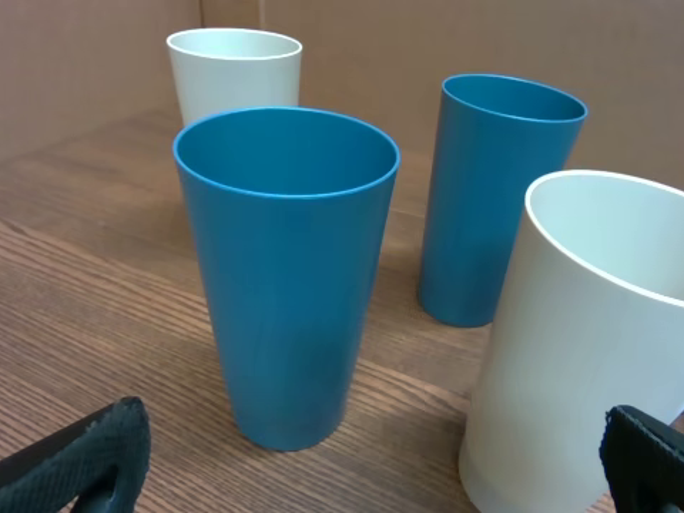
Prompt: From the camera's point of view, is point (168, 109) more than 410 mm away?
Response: yes

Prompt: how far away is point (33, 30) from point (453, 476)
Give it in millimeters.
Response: Around 569 mm, point to point.

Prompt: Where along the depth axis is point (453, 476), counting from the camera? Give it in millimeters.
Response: It's roughly 252 mm from the lens.

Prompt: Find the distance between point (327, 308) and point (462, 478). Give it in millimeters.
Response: Estimated: 133 mm.

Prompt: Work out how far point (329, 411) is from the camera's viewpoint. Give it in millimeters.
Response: I'd estimate 250 mm.

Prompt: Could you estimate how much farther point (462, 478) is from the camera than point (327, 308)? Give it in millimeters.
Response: 52 mm.

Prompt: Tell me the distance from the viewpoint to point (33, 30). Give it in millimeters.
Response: Approximately 495 mm.

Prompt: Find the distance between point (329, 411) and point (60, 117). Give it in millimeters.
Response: Looks like 496 mm.

